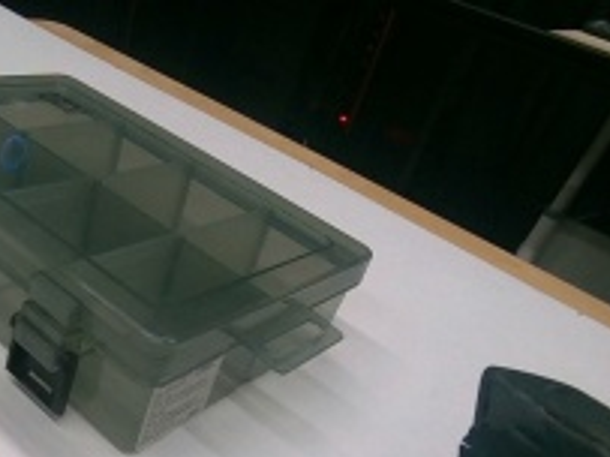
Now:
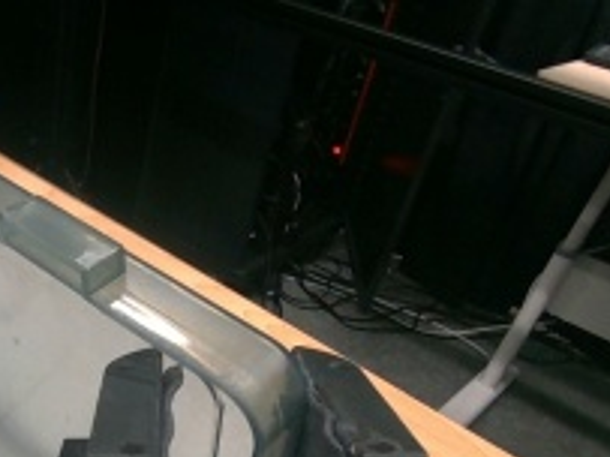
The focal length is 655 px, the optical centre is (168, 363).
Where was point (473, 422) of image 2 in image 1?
hidden
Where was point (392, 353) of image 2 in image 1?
hidden
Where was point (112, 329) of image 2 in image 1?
out of view
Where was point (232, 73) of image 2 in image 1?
[259, 27]
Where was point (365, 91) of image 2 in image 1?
[374, 62]
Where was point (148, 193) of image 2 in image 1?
hidden
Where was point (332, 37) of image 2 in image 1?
out of view
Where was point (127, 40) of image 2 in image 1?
out of view
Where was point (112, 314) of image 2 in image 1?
out of view
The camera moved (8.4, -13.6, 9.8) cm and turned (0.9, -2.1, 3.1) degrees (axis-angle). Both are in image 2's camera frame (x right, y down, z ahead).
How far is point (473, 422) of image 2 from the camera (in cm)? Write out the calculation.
Match in image 1: hidden, so can't triangulate
Depth by eye ≈ 149.2 cm
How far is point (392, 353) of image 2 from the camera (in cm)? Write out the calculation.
Match in image 1: hidden, so can't triangulate
Depth by eye ≈ 168.1 cm
